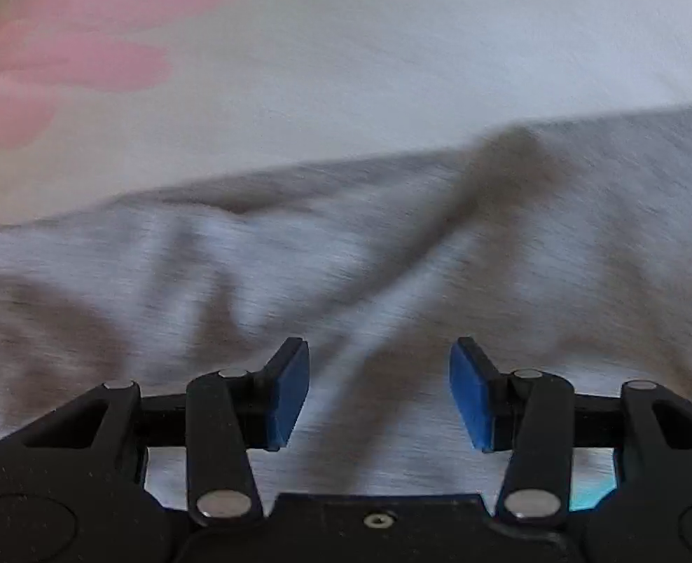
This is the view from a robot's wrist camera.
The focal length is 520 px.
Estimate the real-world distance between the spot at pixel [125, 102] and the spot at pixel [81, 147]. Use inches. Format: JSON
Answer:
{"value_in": 1.5}
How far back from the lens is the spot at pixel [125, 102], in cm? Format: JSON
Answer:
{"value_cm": 28.0}
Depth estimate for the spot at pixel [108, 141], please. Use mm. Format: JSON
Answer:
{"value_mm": 269}
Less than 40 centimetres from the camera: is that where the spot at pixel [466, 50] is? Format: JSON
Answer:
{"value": true}
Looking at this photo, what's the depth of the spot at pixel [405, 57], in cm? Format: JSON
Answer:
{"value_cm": 27.3}
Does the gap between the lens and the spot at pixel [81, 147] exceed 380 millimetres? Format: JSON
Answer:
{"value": false}
